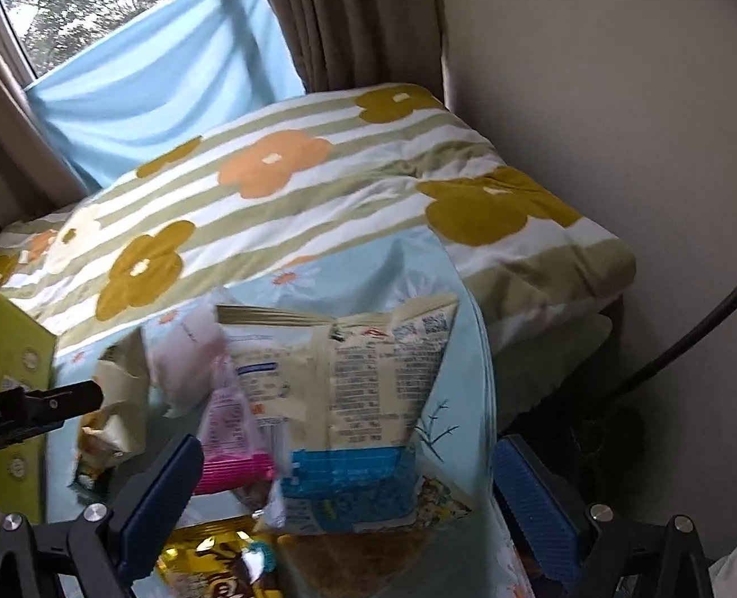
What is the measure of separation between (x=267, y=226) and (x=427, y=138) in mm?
380

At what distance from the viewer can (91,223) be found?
768 millimetres

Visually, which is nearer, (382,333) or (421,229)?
(382,333)

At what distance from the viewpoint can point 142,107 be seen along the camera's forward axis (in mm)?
961

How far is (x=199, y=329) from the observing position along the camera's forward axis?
8.81 inches

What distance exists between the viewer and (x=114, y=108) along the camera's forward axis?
0.91 meters

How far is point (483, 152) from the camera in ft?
2.03

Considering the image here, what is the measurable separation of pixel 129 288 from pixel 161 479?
677 millimetres

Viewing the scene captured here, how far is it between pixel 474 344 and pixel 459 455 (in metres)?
0.07

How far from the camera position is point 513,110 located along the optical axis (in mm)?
730

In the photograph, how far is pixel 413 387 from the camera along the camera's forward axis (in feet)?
0.39

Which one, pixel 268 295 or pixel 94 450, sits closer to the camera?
pixel 94 450

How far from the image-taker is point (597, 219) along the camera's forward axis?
0.57m

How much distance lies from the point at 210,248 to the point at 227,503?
1.710 feet

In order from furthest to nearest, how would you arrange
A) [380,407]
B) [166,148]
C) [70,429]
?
[166,148]
[70,429]
[380,407]

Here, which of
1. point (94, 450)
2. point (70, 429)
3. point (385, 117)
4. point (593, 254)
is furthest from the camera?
point (385, 117)

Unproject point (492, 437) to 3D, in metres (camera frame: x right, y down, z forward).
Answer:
(0.063, 0.066, 0.152)

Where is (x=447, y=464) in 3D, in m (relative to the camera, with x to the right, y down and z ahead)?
(0.047, 0.094, 0.179)

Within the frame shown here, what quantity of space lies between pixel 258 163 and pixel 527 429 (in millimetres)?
782

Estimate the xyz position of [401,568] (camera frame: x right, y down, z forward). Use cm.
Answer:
(1.9, 13.2, 13.2)

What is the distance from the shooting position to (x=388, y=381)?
121 mm

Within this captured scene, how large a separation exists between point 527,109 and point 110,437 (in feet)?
3.05

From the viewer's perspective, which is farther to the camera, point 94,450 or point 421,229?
point 421,229
